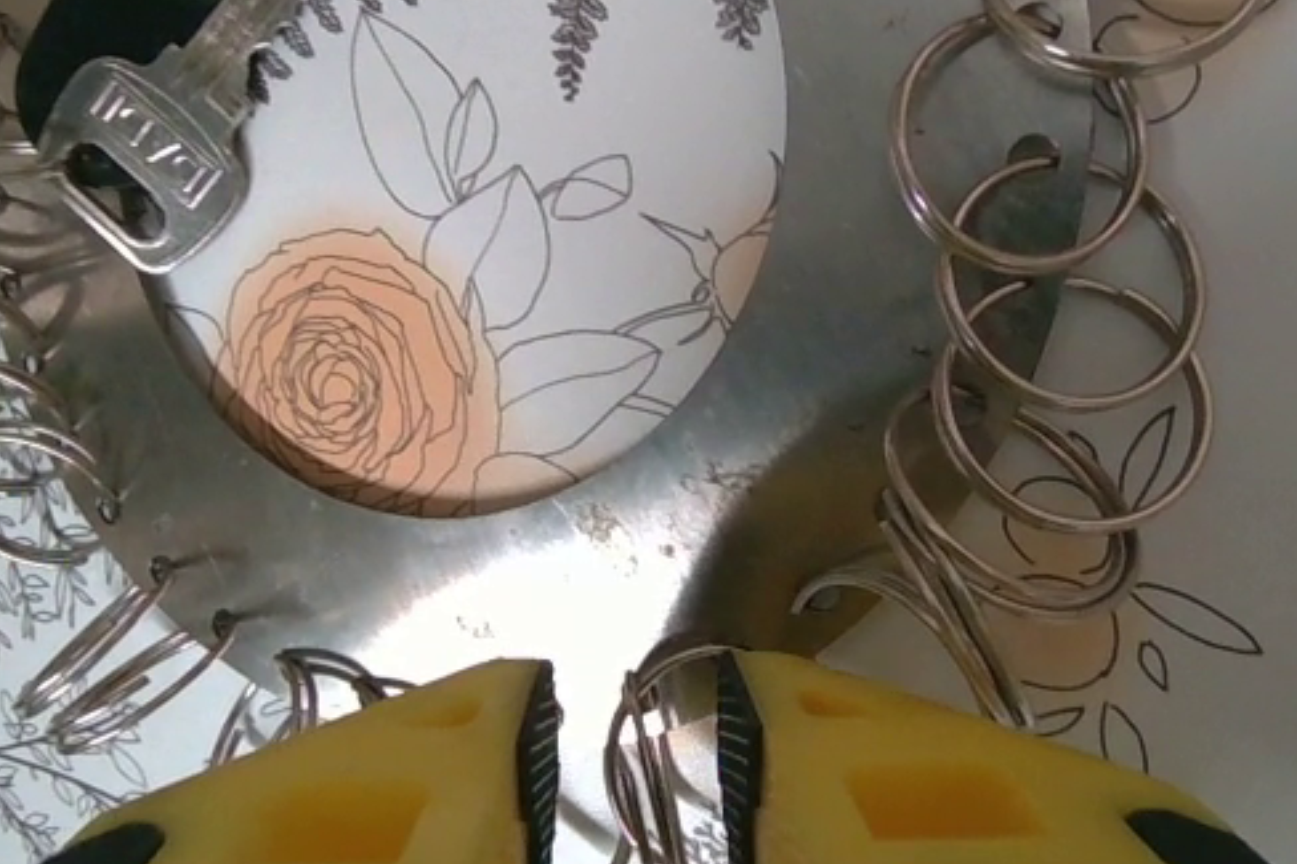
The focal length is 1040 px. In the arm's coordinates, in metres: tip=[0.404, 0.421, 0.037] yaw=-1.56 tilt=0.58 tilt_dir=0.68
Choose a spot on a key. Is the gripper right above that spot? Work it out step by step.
Key: at (166, 120)
Going straight down, the gripper lands at: (694, 648)
Offset right in the picture ≈ -0.066 m
Offset up in the picture ≈ 0.060 m
Picture right, in the arm's axes = (cos(yaw), sin(yaw)) = (cos(-1.56), sin(-1.56)) = (0.011, -1.000)
Picture up, in the arm's axes = (-sin(yaw), cos(yaw)) = (1.000, 0.011)
Move = offset right × picture right + offset up × picture up = -0.066 × (0.011, -1.000) + 0.060 × (1.000, 0.011) = (0.059, 0.067) m
Target = tip + move = (0.404, 0.421) + (0.059, 0.067) = (0.463, 0.488) m
Length of the move = √(0.059² + 0.067²) = 0.089 m
Lined up (within 0.02 m)? 0.089 ≥ 0.02, so no
